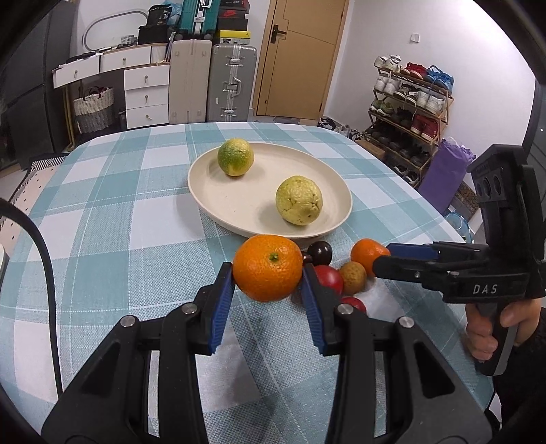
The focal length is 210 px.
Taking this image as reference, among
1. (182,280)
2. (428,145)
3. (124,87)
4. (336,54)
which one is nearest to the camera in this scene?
(182,280)

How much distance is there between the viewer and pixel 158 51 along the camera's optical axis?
101.0 cm

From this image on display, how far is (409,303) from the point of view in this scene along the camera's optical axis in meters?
0.16

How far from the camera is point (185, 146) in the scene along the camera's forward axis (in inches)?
13.93

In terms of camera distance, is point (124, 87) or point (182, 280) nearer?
point (182, 280)

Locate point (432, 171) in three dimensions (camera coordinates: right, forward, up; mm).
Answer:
(1233, 1186, 317)

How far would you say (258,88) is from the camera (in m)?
1.94

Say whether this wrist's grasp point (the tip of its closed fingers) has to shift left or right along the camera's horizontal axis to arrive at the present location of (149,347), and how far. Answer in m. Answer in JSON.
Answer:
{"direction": "left", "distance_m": 0.046}

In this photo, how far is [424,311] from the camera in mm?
153

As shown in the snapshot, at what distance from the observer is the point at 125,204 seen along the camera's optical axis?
214 mm

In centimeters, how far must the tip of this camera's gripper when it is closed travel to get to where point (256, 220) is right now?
10.2

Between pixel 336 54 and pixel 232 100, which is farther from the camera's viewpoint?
pixel 336 54

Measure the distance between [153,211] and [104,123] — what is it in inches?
65.21

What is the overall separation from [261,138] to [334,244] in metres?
0.29

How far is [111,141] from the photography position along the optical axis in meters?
0.34

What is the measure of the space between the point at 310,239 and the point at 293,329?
8.6cm

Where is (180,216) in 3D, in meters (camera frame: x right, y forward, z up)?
(-0.097, 0.219, -0.002)

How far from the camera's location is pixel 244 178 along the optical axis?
287 millimetres

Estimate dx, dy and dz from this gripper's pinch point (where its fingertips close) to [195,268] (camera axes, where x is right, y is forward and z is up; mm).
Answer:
(-64, 43, -13)

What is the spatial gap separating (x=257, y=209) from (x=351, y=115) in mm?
2341

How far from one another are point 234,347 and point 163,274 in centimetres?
8.6

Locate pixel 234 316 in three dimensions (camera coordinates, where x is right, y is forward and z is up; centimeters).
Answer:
(-2.6, 14.7, -7.9)

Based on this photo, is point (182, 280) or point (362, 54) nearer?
point (182, 280)

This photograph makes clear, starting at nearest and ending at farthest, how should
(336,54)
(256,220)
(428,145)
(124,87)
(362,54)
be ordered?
1. (256,220)
2. (124,87)
3. (428,145)
4. (362,54)
5. (336,54)

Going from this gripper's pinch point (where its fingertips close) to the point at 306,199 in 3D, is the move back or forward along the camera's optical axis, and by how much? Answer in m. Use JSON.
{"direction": "forward", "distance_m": 0.070}

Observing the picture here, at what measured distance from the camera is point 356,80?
1844 mm

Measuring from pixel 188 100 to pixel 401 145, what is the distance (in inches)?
69.50
